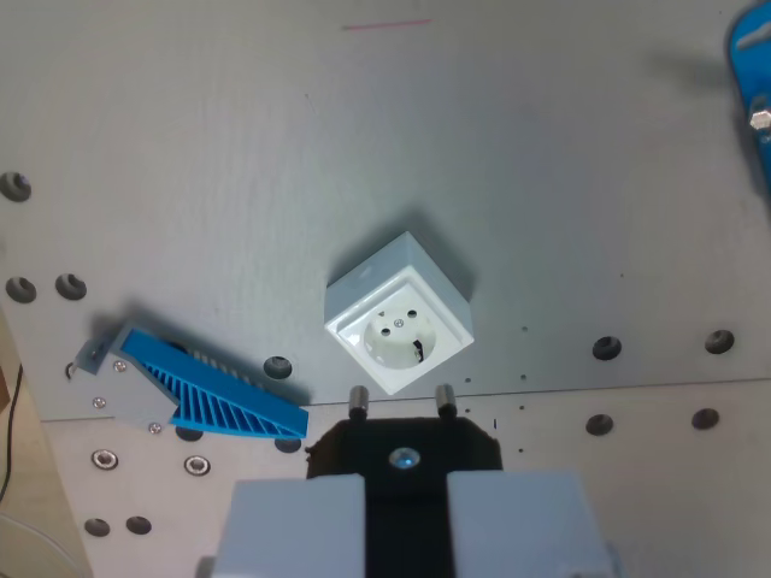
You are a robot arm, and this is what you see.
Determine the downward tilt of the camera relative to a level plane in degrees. 62
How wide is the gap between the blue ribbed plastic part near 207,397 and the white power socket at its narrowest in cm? 6.8
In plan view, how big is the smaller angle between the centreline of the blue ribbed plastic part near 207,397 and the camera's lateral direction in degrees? 30
